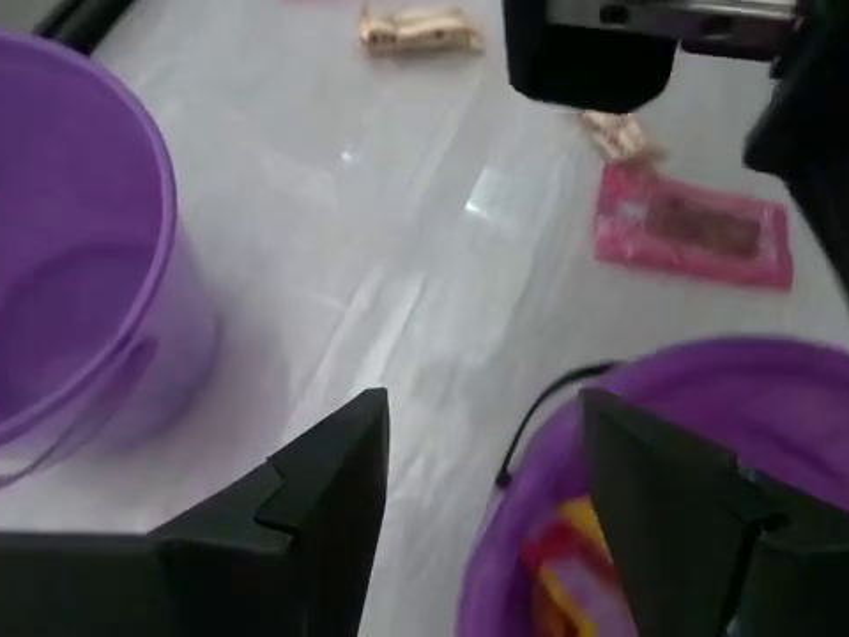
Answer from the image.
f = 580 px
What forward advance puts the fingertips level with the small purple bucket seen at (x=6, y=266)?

About 6.2 in.

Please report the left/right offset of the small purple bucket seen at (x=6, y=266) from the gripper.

8.2 in to the left to line up with the small purple bucket seen at (x=6, y=266).

